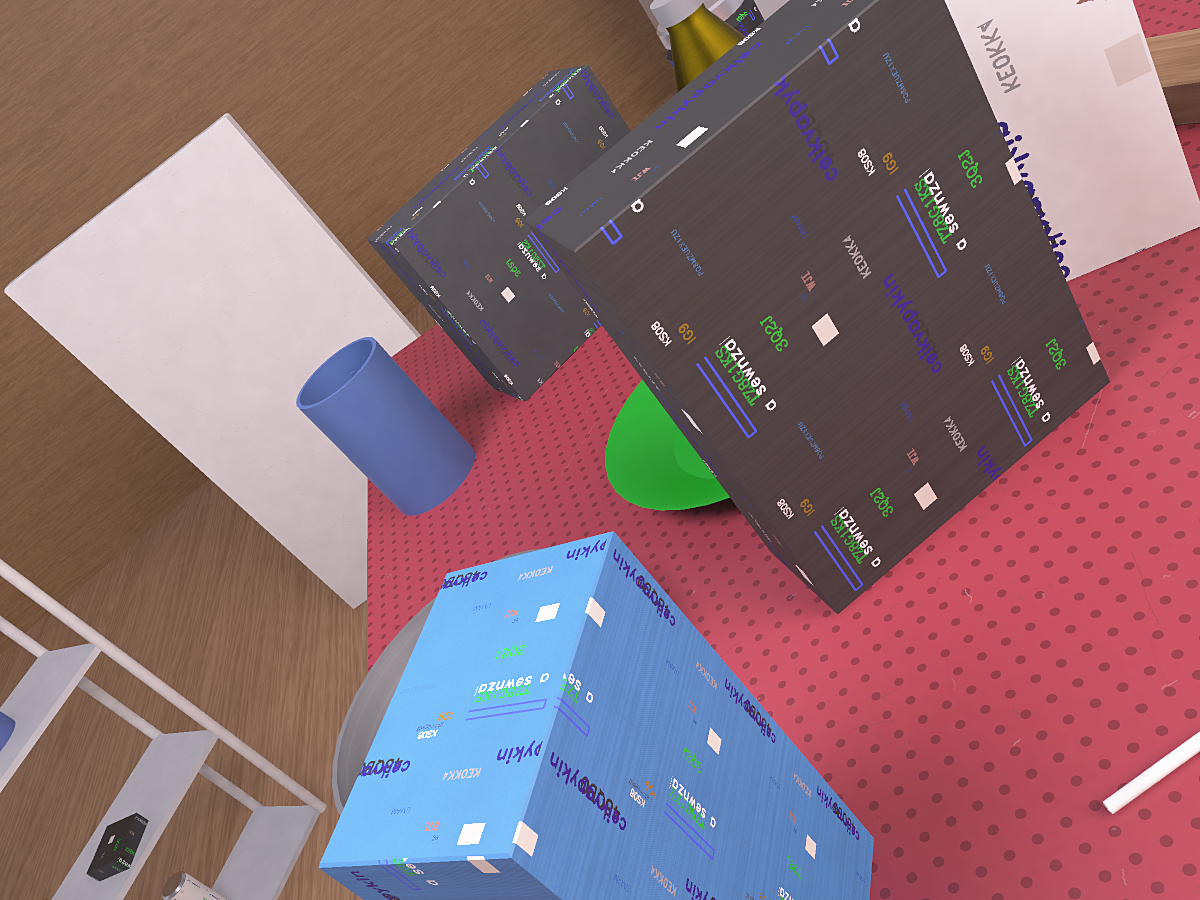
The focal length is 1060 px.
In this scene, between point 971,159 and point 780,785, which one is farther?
point 971,159

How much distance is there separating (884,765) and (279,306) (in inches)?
75.31

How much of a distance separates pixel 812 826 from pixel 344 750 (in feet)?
0.88

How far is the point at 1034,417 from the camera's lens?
0.46 m

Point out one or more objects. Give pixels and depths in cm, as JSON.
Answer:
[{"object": "mug", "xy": [387, 426], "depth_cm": 70.8}]

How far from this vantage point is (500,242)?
2.427ft

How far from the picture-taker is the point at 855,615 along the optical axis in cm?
45.5

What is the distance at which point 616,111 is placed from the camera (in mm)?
762

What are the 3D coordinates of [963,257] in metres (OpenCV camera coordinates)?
(0.141, -0.075, 0.414)

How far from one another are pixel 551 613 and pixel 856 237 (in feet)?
0.65

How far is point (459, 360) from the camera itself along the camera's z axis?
0.90 meters

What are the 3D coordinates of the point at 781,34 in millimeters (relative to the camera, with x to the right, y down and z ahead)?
(67, -153, 392)

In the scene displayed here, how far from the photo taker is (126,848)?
5.719 feet

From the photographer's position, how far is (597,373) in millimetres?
745

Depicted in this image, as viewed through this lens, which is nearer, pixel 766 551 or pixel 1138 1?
pixel 766 551

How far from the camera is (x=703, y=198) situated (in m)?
0.37

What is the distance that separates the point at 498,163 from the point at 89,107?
9.838 feet

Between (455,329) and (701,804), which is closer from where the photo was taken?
(701,804)
